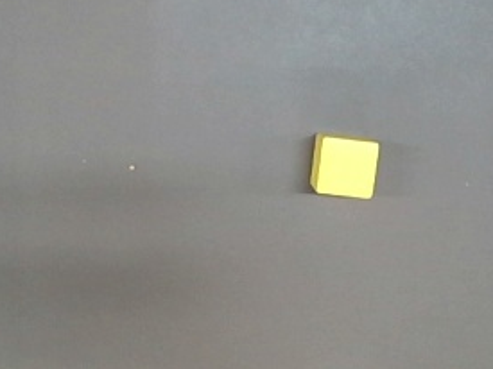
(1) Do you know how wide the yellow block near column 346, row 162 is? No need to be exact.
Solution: 5 centimetres
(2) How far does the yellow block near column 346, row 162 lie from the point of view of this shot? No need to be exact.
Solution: 61 centimetres
